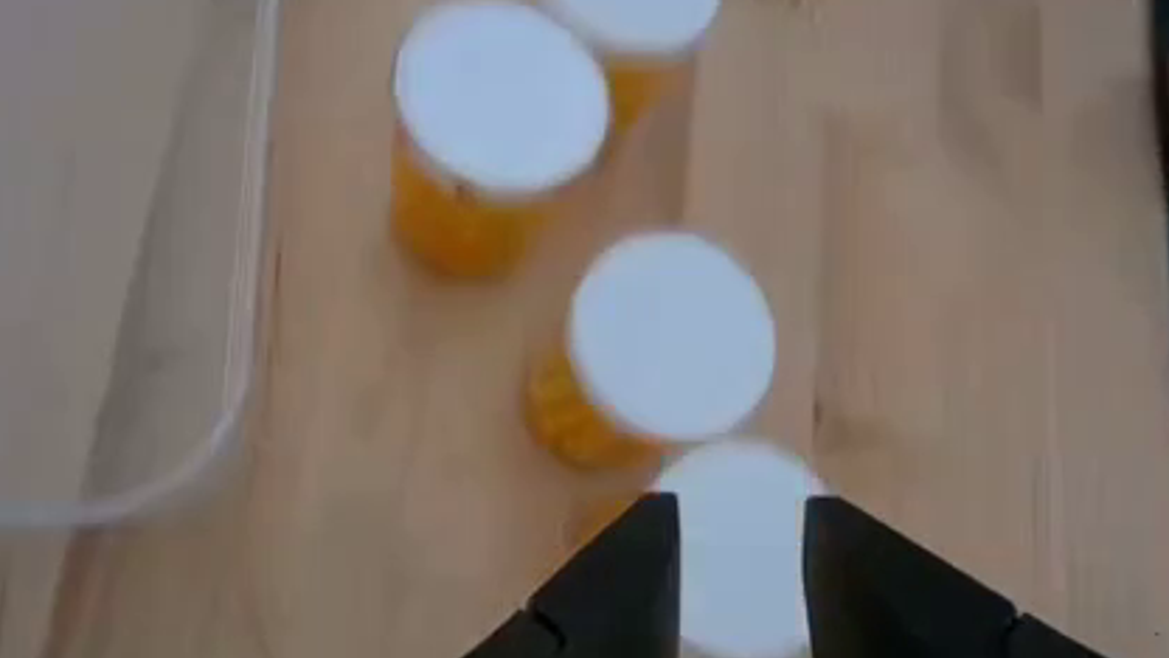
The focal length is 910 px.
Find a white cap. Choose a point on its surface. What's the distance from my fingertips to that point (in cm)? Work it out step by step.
Where the fingertips would meet: pixel (752, 546), depth: about 11.0 cm
White cap: pixel (501, 91), depth: about 18.9 cm
Ahead = object depth - fingertip depth = 18.9 - 11.0 = 7.9 cm
Right of the fingertips: about -4.5 cm
Down from the fingertips: about -8.1 cm
Distance = sqrt(ahead^2 + right^2 + down^2) = sqrt(7.9^2 + (-4.5)^2 + (-8.1)^2) = 12.2 cm
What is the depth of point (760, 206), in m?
0.287
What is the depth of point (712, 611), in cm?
17.7
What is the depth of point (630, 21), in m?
0.205
